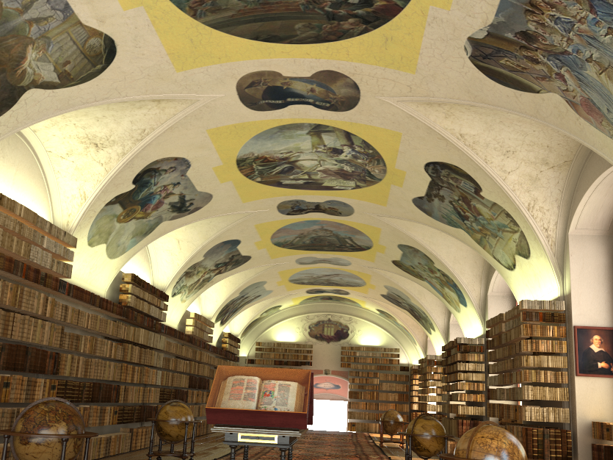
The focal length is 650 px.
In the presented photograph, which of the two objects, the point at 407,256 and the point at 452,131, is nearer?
the point at 452,131

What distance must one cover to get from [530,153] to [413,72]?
3304 millimetres

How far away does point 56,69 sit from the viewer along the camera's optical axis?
408 inches

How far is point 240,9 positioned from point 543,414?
31.0 feet

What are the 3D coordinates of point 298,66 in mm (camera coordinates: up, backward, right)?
(2975, -11971, -150)

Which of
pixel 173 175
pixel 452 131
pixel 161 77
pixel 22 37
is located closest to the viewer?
pixel 22 37

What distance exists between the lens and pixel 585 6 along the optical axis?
8.06m

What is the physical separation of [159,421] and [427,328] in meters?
19.2

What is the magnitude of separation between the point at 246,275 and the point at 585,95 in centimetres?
2074

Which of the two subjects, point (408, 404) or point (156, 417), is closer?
point (156, 417)

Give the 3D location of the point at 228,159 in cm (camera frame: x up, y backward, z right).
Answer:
(172, -1603, -192)

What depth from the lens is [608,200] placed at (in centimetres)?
1303

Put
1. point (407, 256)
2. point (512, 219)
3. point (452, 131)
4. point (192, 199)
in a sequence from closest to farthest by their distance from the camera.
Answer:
point (452, 131) → point (512, 219) → point (192, 199) → point (407, 256)

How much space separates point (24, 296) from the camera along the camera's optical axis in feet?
39.6

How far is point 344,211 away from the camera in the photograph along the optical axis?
2057cm

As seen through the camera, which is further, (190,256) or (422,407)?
(422,407)

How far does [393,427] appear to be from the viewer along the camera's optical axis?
978 inches

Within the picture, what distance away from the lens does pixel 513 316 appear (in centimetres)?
1456

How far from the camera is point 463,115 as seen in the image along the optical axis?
12.5 meters

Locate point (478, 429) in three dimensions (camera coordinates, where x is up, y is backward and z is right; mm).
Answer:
(-2522, -8210, 2173)

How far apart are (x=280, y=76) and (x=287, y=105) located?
1.24 m

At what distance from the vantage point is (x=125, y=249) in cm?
1750

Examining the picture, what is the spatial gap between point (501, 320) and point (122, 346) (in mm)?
9955
